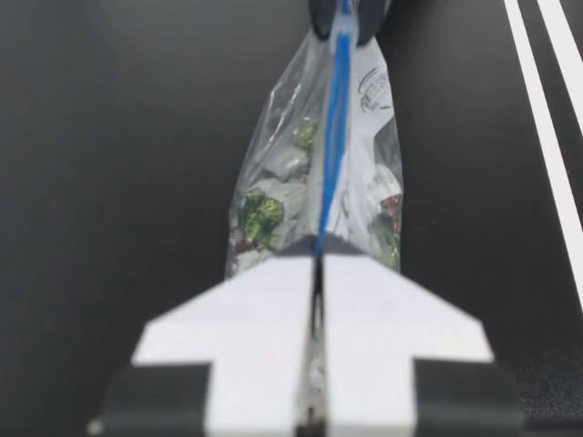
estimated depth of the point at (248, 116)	37.9 cm
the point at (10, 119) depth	37.1 cm
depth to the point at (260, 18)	44.4 cm
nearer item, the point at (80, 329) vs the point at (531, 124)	the point at (80, 329)
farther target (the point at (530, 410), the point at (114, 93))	the point at (114, 93)
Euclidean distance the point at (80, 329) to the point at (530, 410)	22.0 cm
